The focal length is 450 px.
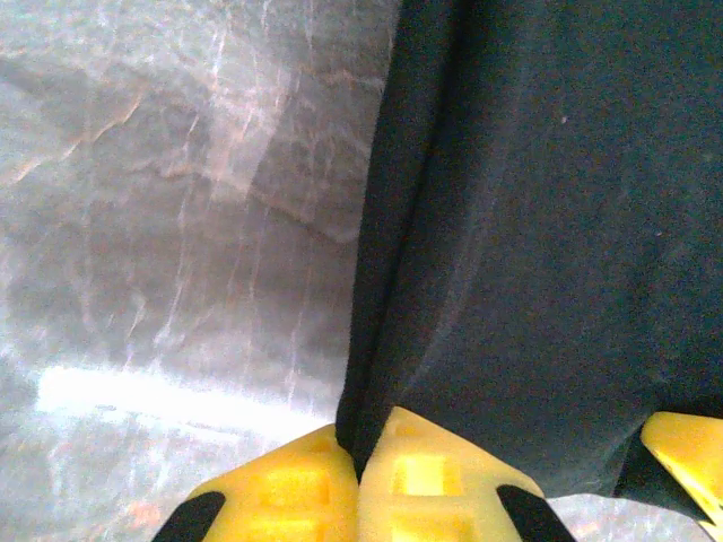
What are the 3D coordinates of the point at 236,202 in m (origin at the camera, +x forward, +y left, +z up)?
(0.114, 0.031, 0.018)

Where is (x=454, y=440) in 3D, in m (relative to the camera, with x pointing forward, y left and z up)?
(0.078, -0.017, -0.030)

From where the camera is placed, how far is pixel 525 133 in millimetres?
136

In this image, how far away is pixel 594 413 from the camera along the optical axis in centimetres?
18.4

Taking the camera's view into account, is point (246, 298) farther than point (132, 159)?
Yes

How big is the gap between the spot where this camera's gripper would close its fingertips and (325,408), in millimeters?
52

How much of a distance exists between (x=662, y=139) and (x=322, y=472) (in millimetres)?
163

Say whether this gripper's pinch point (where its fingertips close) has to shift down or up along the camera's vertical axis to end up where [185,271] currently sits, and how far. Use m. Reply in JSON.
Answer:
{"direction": "up", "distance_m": 0.035}

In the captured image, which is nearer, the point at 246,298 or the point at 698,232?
the point at 246,298

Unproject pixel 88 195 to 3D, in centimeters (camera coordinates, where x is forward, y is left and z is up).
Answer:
(10.0, 6.1, 1.7)

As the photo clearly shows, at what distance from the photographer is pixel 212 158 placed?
0.355 ft

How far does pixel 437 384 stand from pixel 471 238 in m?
0.052

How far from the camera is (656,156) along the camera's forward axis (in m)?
0.157

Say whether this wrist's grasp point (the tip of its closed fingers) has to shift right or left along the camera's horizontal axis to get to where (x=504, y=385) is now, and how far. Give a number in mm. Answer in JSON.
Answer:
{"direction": "right", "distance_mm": 54}

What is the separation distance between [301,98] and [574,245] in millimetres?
106

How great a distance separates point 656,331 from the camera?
7.19 inches

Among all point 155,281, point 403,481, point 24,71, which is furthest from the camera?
point 155,281

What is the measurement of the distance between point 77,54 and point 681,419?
9.61 inches

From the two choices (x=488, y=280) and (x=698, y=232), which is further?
(x=698, y=232)

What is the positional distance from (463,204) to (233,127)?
6.7 centimetres

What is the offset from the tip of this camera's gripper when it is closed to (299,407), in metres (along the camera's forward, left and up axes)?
(0.046, 0.019, -0.008)

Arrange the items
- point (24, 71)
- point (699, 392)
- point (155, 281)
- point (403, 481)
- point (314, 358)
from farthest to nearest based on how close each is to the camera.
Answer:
point (699, 392) > point (314, 358) > point (155, 281) > point (24, 71) > point (403, 481)

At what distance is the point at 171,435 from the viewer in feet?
0.409

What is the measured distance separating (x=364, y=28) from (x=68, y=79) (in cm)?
7.0

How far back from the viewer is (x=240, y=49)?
0.341 ft

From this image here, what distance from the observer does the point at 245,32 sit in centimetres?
10.3

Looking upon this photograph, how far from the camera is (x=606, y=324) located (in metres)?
0.172
